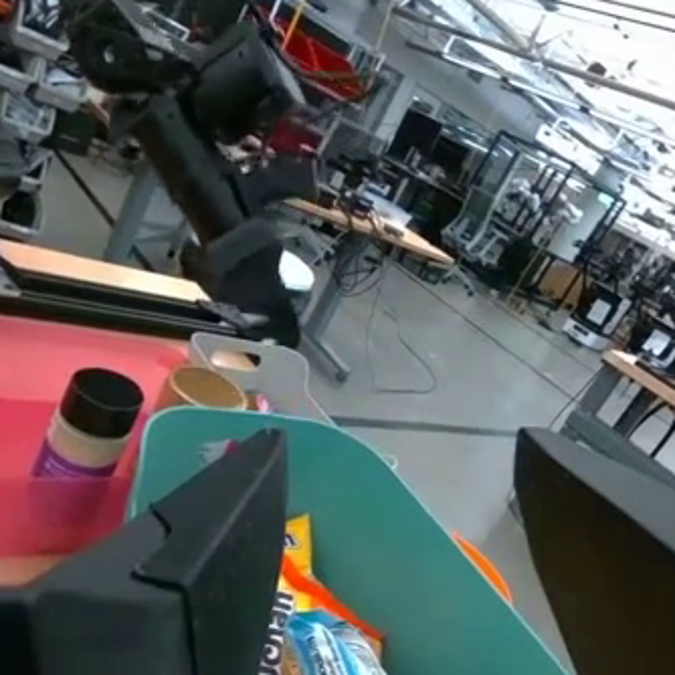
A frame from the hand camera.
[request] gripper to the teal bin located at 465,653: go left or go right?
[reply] right
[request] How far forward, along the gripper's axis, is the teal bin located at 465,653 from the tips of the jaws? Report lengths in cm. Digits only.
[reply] 19.9
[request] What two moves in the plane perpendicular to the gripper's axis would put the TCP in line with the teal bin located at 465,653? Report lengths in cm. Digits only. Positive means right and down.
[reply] 6.5, 25.2
